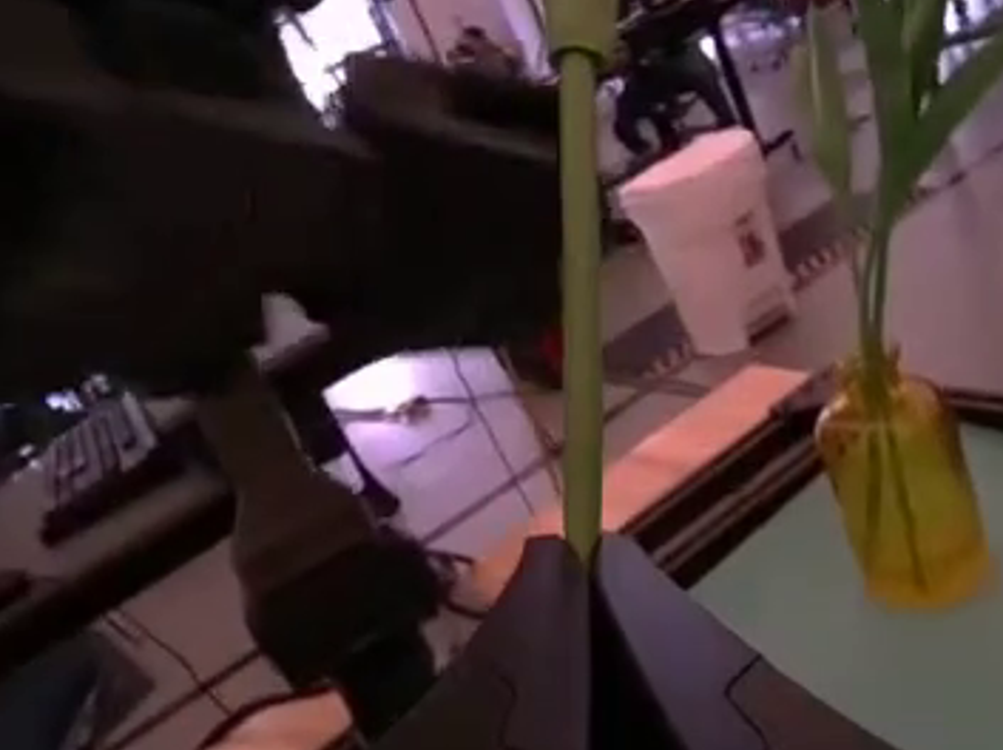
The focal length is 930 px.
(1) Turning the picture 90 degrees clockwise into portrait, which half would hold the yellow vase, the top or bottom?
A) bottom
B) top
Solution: A
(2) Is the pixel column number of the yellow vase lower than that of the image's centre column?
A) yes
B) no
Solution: B
